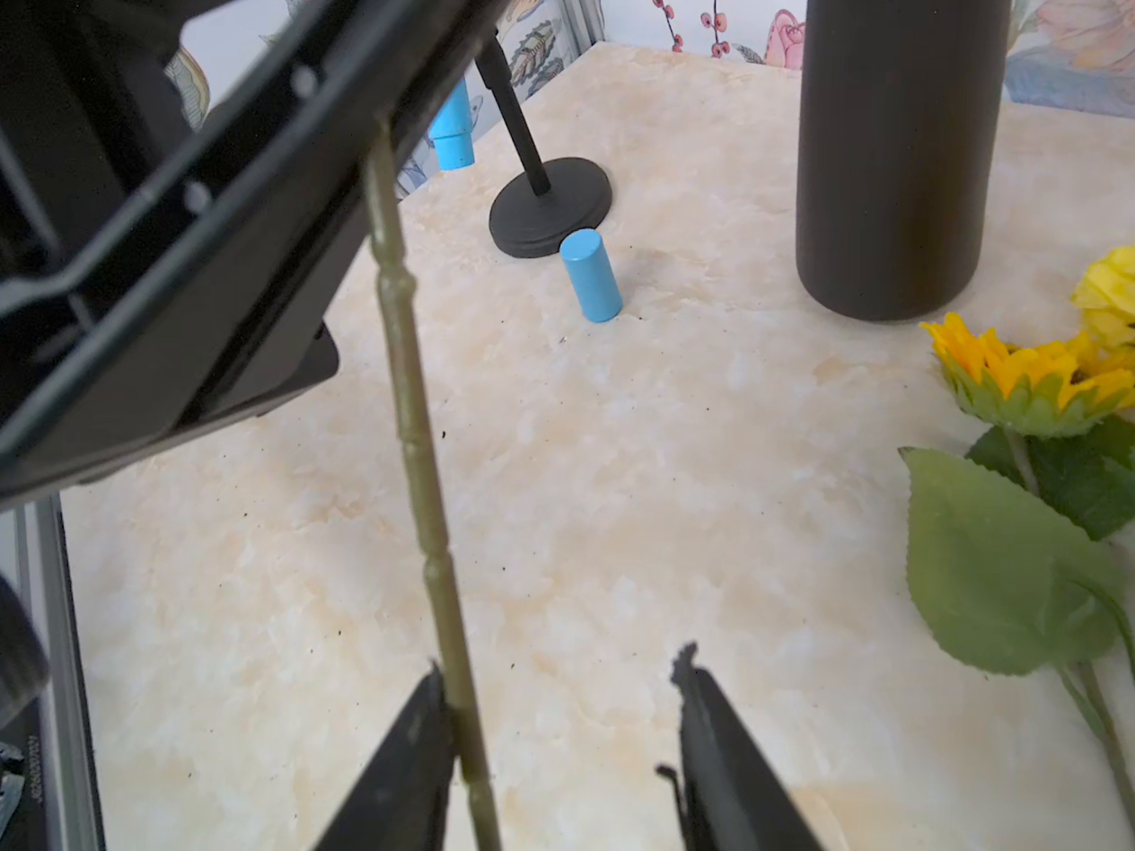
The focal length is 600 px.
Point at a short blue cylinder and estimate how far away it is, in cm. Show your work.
Location: (580, 249)
Endpoints: (575, 231), (609, 319)
Apparent size = √((609 - 575)² + (319 - 231)²) = 94 px
Real size ≈ 6.2 cm
Distance = focal length · real size / apparent size = 600 · 6.2 / 94 = 39.6 cm
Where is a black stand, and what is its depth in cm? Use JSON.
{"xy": [557, 200], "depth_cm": 51.7}
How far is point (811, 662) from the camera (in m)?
0.263
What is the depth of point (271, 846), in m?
0.291
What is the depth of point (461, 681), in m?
0.088
